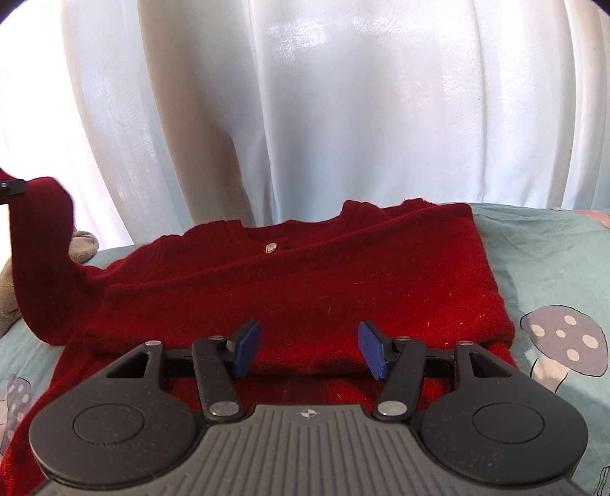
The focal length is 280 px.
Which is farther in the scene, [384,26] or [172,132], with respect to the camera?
[172,132]

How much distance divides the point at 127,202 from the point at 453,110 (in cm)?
60.4

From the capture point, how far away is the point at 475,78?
0.295 metres

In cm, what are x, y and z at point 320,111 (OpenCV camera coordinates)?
(1.6, -21.1, 36.5)

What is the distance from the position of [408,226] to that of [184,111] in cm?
35.9

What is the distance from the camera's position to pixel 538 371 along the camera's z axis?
15.2 cm

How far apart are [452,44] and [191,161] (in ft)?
1.430

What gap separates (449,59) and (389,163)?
0.628ft

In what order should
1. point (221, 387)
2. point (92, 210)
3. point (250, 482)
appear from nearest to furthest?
1. point (250, 482)
2. point (221, 387)
3. point (92, 210)

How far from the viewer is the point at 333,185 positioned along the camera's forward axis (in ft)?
1.434

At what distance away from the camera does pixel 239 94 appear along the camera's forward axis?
358mm

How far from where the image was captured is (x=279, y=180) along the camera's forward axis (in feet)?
1.415

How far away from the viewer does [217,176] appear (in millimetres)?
436

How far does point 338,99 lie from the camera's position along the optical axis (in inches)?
13.86

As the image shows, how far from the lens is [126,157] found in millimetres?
423

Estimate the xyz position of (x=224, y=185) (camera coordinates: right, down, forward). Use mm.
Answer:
(-140, -125, 447)

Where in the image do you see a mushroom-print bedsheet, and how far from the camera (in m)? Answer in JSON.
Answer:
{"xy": [553, 267], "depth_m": 0.234}

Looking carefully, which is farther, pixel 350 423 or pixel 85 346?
pixel 85 346
